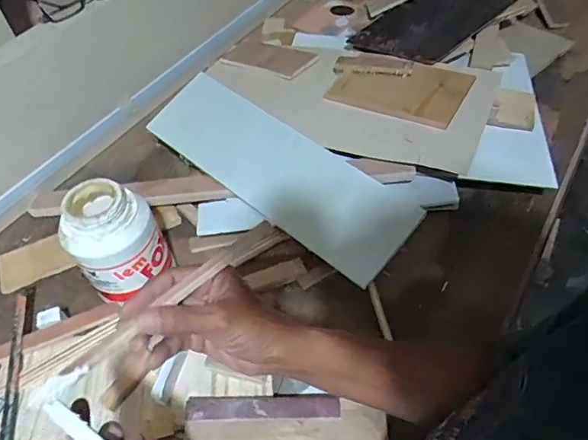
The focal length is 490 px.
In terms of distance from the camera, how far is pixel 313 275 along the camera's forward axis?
608 mm

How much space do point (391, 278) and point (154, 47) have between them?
116.7 centimetres

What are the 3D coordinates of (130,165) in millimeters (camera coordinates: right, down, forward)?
(-257, -86, 783)

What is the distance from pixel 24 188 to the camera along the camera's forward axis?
75.1cm

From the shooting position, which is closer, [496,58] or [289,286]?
[289,286]

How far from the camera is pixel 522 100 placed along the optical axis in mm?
742

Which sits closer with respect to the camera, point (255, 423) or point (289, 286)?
point (255, 423)

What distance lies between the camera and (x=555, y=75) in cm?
82.1

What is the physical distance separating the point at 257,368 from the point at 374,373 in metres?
0.092

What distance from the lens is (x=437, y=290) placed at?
607 millimetres

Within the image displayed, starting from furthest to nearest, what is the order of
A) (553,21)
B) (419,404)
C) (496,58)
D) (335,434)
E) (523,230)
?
1. (553,21)
2. (496,58)
3. (523,230)
4. (335,434)
5. (419,404)

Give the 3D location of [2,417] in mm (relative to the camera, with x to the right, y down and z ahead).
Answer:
(-301, 205, 521)

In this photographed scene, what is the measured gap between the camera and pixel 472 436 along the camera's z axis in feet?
1.018

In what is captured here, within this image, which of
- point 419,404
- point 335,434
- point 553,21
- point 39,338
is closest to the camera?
point 419,404

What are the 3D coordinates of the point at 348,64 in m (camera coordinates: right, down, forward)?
(0.082, -0.235, 0.740)

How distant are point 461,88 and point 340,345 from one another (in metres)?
0.458

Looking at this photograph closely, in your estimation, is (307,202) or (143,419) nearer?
(143,419)

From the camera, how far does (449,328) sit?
23.03 inches

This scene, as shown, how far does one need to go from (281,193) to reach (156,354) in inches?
12.67

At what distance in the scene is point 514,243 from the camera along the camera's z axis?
0.649m

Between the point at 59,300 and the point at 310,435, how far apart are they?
14.58 inches

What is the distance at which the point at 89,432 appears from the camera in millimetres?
307

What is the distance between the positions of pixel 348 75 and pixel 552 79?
1.196 ft
